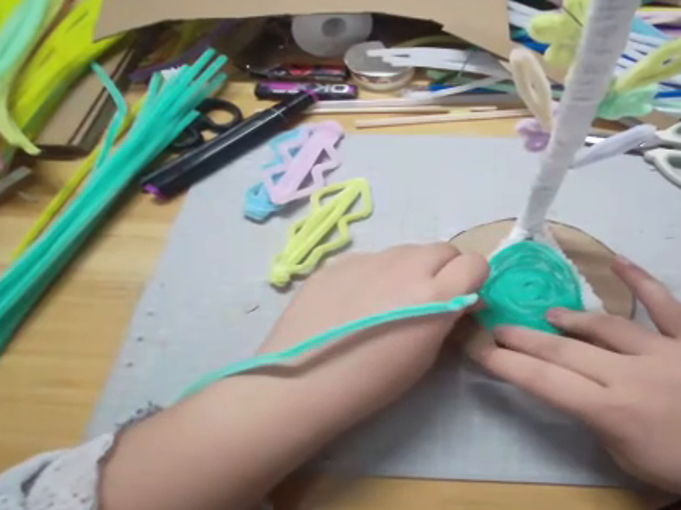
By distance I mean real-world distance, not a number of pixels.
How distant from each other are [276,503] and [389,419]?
0.07m

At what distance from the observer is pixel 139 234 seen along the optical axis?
38.7 cm

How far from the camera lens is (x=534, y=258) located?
29.0 cm

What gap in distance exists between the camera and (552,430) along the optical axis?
0.26m

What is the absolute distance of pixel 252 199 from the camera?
1.214 ft

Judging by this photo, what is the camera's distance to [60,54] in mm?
442

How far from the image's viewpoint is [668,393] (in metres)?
0.19

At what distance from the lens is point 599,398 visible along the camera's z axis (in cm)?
19.7

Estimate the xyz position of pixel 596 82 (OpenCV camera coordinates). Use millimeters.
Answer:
(90, -81, 168)

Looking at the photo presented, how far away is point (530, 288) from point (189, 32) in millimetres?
397

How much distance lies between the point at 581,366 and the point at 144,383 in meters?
0.24

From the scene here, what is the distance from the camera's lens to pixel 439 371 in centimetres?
28.0

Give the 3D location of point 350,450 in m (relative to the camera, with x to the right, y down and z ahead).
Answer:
(0.007, 0.136, 0.278)

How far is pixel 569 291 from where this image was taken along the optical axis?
271mm

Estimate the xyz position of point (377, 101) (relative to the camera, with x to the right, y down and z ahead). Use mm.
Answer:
(31, -159, 409)
